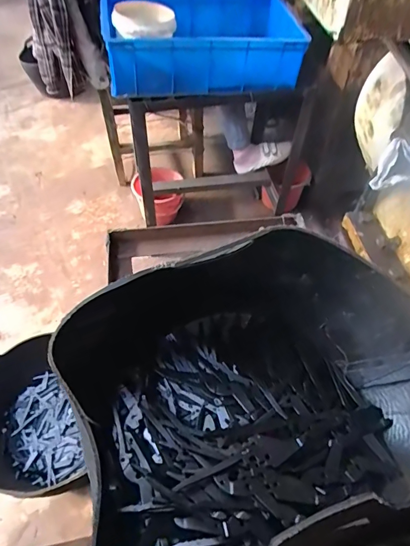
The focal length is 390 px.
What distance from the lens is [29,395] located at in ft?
3.765

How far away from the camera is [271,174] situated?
5.465ft

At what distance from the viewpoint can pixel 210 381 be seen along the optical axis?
1.730 feet

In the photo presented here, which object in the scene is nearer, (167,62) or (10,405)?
(167,62)

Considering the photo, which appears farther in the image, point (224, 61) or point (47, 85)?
point (47, 85)

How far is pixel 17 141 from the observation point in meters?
2.260

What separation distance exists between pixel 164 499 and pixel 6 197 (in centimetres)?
181.9

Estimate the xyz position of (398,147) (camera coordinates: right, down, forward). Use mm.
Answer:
(187, -122, 386)

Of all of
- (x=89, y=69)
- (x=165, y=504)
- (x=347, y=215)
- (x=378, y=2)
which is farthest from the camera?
(x=89, y=69)

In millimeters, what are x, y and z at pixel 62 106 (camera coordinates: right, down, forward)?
(-867, -1018, 2400)

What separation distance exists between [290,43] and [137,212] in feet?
3.177

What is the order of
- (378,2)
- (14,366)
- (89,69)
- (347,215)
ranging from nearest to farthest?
(378,2) < (347,215) < (14,366) < (89,69)

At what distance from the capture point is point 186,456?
1.420 ft

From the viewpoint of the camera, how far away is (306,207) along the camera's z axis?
5.834 ft

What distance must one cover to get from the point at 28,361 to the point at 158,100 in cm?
82.9

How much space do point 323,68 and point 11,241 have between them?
57.17 inches

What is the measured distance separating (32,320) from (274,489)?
1.236 meters

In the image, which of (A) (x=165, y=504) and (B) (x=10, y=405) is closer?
(A) (x=165, y=504)

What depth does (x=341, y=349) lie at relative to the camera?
0.550 meters

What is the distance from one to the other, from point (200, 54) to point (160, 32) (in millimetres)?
112

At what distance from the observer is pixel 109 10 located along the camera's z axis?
3.363 feet

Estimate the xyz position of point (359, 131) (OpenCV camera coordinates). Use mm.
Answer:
(277, -253, 711)

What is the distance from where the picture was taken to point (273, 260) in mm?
520
